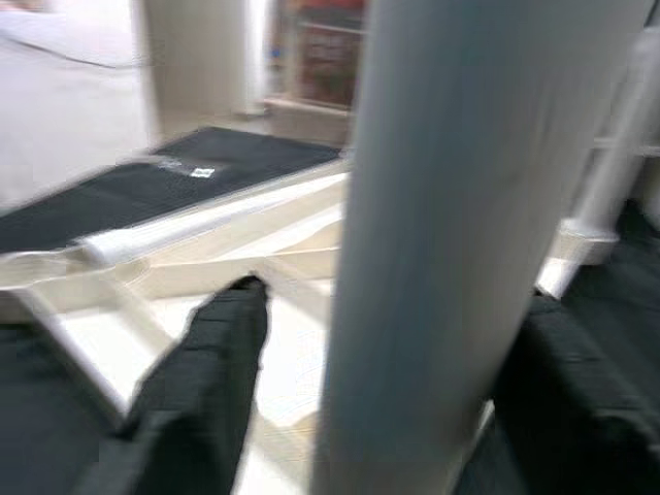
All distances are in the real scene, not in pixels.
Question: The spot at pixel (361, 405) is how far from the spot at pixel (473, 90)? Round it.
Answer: about 6 cm

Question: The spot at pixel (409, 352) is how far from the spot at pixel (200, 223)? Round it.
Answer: about 41 cm

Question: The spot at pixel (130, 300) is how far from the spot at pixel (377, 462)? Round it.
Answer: about 32 cm

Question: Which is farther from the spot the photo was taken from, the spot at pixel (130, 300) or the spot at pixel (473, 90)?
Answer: the spot at pixel (130, 300)

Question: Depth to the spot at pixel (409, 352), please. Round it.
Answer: about 7 cm

